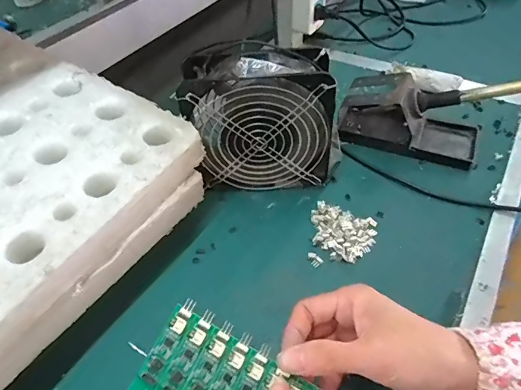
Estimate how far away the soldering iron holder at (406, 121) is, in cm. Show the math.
Opposite edges: (343, 100), (478, 131)
Physical size ≈ 16.6 cm
Apparent size = √((478 - 343)² + (131 - 100)²) = 139 px
Focal length ≈ 390 px
Depth = focal length · physical size / apparent size = 390 · 16.6 / 139 = 46.6 cm
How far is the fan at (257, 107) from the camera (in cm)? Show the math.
Opposite edges: (174, 96), (335, 96)
Physical size ≈ 17.2 cm
Apparent size = 335 - 174 = 161 px
Depth = focal length · physical size / apparent size = 390 · 17.2 / 161 = 41.7 cm
